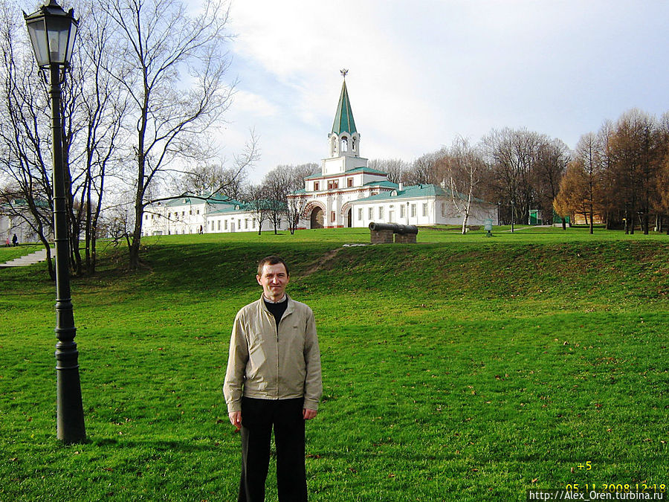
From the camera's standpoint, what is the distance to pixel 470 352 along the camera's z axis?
1104 centimetres

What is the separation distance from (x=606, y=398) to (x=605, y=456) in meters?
2.26

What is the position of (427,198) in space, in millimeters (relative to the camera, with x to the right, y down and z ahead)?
(12389, -6910, 70312)

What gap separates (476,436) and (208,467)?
3122 millimetres

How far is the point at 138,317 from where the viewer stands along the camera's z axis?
713 inches

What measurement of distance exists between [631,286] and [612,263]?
2699mm

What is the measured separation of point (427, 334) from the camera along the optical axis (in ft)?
43.0

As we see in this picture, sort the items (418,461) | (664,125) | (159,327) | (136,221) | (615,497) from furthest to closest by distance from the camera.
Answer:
(664,125), (136,221), (159,327), (418,461), (615,497)

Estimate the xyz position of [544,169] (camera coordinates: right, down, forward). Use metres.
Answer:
(30.89, -11.92, 77.88)

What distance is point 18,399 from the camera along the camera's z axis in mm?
8492

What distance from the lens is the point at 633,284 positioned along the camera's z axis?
57.8 feet

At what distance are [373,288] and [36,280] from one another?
17781 mm

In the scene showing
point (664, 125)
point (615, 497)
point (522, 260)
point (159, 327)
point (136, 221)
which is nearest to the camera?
point (615, 497)

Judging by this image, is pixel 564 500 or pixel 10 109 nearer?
pixel 564 500

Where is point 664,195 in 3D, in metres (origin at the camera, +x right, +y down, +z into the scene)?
(27.24, -4.54, 43.66)

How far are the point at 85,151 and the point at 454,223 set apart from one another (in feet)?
173

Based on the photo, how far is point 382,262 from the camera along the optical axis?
23.7m

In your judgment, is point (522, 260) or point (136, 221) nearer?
point (522, 260)

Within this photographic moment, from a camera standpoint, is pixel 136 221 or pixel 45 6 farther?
pixel 136 221

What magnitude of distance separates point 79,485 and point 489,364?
23.8 feet

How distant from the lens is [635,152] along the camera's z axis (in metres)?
49.4

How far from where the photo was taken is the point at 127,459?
5688 mm

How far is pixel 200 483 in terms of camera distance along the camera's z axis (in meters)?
5.12
